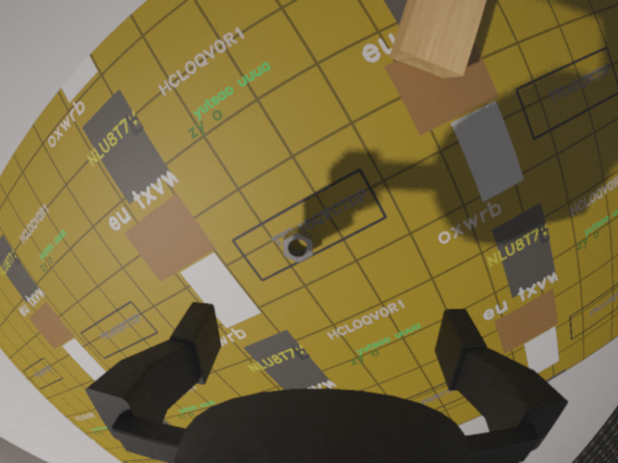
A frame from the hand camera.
Question: How far from the nut located at <296, 253> is the block located at <437, 35>?
1: 20.7 centimetres
2: 5.8 centimetres
3: 11.0 centimetres
Answer: 3

Question: At what distance from the camera does the spot at pixel <267, 109> appear?
1: 7.2 centimetres
2: 13.3 centimetres
Answer: 2

Question: The nut located at <296, 253> or the block located at <437, 35>: which one is nearer the camera?
1: the block
2: the nut
Answer: 1

Question: What's the distance from my viewpoint to the spot at pixel <582, 279>?
1: 6.1 centimetres
2: 9.8 centimetres
3: 15.6 centimetres
4: 24.8 centimetres
Answer: 3

Question: How far is the spot at pixel <563, 33> to the spot at pixel <126, 279>?
1: 26.4 centimetres
2: 57.3 centimetres
3: 12.1 centimetres
4: 124.7 centimetres
Answer: 1

Question: camera to the spot at pixel <503, 347> distance pls
1: 17.8 centimetres
2: 34.2 centimetres
Answer: 1

Question: Which is closer to the camera if you compare the spot at pixel <7, 303> and the spot at pixel <563, 33>?
1: the spot at pixel <563, 33>
2: the spot at pixel <7, 303>
Answer: 1

Question: Estimate the true distance between the spot at pixel <267, 109> and the spot at pixel <7, 303>.
1: 12.7 centimetres
2: 6.1 centimetres
3: 26.7 centimetres
4: 56.2 centimetres
Answer: 3

